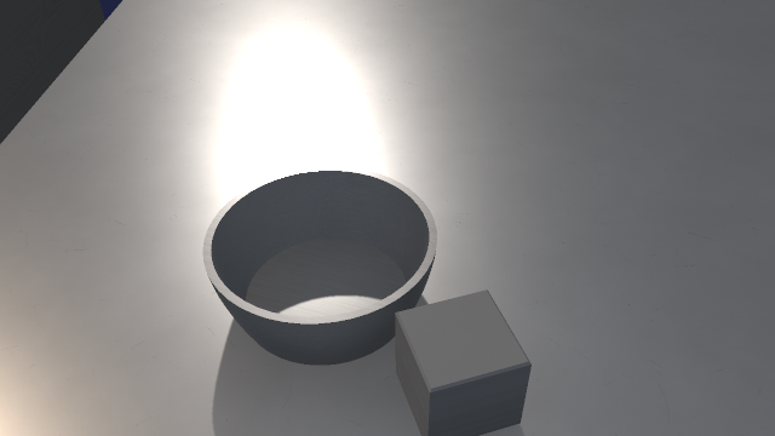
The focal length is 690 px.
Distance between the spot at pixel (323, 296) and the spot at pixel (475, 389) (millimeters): 111
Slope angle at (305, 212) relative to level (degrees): 74
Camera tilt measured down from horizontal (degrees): 40
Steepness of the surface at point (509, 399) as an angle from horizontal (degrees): 90
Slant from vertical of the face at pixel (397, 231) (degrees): 17
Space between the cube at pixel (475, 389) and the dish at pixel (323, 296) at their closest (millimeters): 5
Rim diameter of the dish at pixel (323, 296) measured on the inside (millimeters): 104
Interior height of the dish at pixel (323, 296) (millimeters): 40
